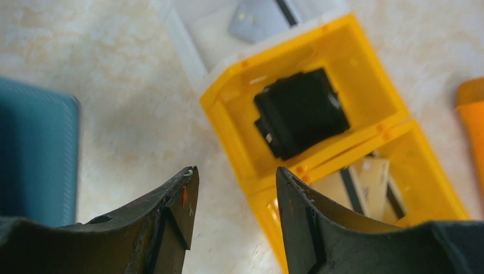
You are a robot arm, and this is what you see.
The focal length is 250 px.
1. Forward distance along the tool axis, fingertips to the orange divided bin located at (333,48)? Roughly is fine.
0.18 metres
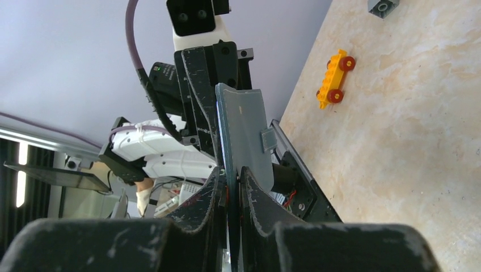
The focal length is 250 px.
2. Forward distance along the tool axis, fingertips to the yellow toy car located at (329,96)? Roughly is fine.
0.29 metres
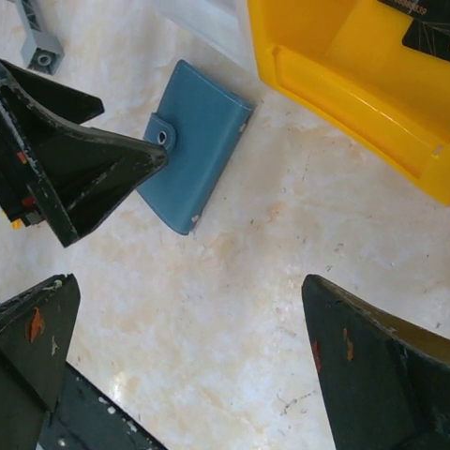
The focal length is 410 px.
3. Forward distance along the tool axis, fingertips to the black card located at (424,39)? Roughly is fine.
0.11 metres
